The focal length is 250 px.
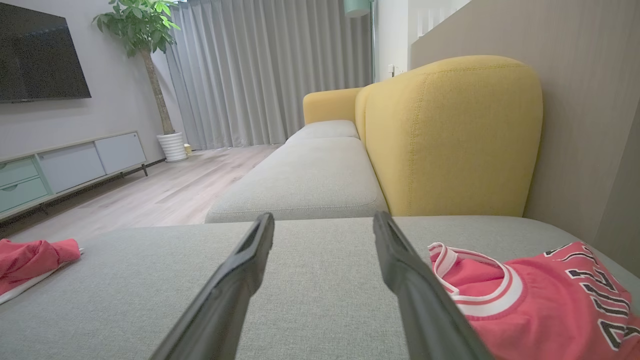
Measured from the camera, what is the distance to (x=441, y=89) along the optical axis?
52.3 centimetres

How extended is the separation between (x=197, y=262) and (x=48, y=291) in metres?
0.254

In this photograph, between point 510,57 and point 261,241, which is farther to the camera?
point 510,57

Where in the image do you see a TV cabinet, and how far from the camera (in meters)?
[64,169], 1.910 meters

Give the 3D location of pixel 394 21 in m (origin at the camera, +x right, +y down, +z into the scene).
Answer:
(0.604, -1.454, 1.965)

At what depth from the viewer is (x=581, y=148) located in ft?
1.505

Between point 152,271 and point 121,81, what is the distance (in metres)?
3.514

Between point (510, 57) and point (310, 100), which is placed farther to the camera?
point (310, 100)

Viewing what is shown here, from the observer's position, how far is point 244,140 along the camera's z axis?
3995 millimetres

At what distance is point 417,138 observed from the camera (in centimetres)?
56.5

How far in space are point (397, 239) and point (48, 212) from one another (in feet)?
9.765

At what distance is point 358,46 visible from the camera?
11.042 ft

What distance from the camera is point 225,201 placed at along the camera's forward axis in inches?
30.58

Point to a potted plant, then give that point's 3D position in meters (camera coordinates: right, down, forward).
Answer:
(150, 75), at (-2.153, -1.580, 3.057)

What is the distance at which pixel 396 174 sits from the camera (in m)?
0.663

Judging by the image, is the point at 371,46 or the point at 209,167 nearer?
the point at 209,167

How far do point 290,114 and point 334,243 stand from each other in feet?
12.014

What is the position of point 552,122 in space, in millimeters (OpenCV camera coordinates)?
(509, -171, 520)

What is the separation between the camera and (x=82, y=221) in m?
1.707
